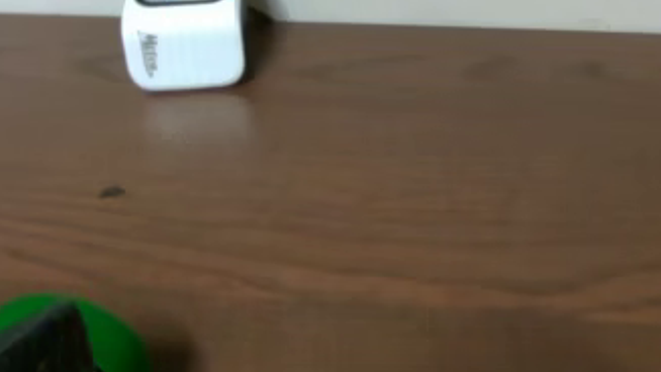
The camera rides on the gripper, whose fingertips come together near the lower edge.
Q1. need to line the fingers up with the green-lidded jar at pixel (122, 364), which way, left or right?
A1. left

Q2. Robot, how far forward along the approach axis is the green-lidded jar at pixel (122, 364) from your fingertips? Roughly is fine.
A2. 11 cm

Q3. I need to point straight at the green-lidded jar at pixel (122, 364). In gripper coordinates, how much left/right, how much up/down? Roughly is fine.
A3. 11 cm to the left, 11 cm down

